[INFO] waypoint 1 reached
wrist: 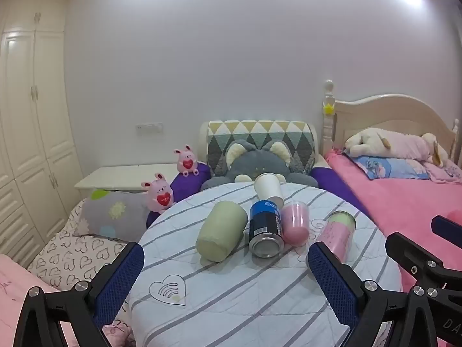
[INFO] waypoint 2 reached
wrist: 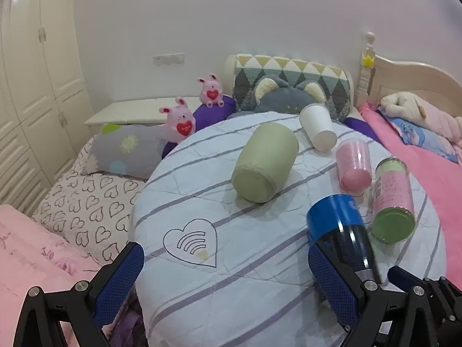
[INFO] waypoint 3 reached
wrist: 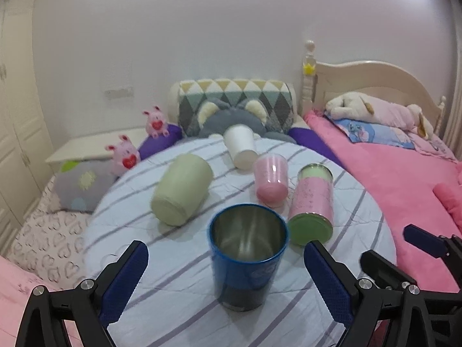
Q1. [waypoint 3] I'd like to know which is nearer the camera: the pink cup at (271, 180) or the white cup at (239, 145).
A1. The pink cup, it seems.

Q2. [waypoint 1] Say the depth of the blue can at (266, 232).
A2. Somewhere near 12.7 in.

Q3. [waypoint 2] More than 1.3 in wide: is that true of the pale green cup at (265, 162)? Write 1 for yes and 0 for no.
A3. 1

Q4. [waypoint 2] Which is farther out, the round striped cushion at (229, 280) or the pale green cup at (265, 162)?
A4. The pale green cup is further.

